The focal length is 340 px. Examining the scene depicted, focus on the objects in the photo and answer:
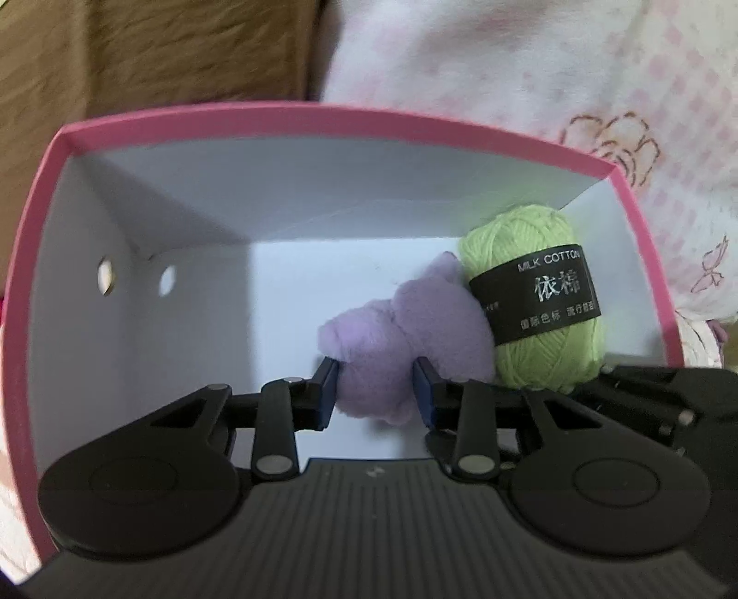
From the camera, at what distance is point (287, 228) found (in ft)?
0.62

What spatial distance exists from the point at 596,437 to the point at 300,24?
0.19 meters

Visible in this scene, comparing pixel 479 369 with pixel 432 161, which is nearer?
pixel 432 161

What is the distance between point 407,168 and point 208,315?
0.13m

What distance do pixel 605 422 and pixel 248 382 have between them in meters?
0.16

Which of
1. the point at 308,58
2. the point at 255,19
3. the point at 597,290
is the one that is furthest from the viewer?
the point at 597,290

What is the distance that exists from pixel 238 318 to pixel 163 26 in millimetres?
152

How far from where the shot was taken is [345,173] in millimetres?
145

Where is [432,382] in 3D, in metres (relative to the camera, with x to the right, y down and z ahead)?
(0.020, 0.033, 0.113)

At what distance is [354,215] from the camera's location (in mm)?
186

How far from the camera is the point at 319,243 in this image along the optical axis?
208mm

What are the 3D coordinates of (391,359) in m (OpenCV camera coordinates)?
(0.007, 0.030, 0.136)

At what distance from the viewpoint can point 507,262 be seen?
17.7cm

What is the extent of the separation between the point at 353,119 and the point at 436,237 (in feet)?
0.42

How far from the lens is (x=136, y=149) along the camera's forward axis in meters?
0.10

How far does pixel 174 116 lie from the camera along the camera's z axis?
0.301 feet

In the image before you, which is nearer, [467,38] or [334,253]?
[467,38]

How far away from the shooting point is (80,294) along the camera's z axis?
0.10m

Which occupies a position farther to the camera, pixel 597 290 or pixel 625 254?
pixel 597 290

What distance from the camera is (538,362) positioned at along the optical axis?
0.531ft

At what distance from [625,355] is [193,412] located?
0.22 metres

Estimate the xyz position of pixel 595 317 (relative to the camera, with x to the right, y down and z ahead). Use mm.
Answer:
(121, 18, 160)

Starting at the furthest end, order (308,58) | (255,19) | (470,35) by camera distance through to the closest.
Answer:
1. (308,58)
2. (470,35)
3. (255,19)
